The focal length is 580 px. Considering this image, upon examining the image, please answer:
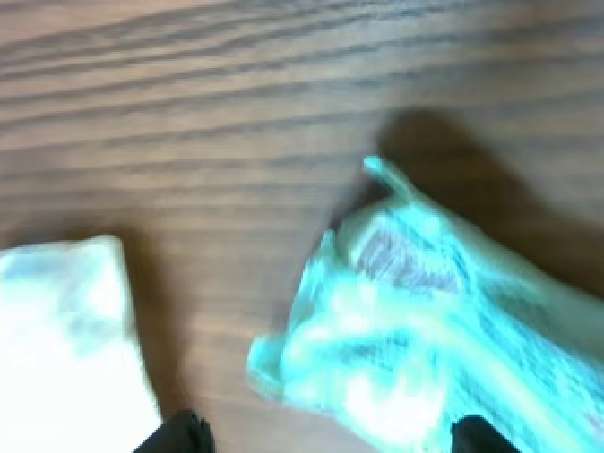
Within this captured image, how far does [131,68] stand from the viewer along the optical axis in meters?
0.16

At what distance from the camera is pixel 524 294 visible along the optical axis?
0.433ft

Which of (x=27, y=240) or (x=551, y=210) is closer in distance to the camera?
(x=551, y=210)

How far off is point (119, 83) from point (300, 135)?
0.05 meters

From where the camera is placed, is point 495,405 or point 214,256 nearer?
point 495,405

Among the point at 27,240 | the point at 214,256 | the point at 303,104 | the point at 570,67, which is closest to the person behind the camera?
the point at 570,67

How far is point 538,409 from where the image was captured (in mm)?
134

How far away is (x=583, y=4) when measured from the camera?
12.0cm

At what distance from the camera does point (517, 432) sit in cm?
13.8

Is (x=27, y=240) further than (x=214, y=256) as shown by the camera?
Yes

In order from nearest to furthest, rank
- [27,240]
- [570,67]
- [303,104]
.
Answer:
[570,67], [303,104], [27,240]

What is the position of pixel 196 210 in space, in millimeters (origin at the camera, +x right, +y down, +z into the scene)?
(-31, -5, 174)

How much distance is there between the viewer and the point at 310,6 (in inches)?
5.46

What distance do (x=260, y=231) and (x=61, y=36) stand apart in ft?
0.25

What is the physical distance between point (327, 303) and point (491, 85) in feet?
0.22

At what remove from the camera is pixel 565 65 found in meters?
0.13

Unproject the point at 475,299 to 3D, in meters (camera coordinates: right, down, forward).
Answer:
(0.040, 0.017, 0.131)

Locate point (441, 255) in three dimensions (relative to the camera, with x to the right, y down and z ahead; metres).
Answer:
(0.032, 0.007, 0.132)

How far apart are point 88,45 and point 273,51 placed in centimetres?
5.4

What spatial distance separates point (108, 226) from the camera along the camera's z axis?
0.19 meters

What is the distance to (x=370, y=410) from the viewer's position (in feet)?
0.50

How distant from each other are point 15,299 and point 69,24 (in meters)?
0.08

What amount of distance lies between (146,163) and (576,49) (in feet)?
0.39
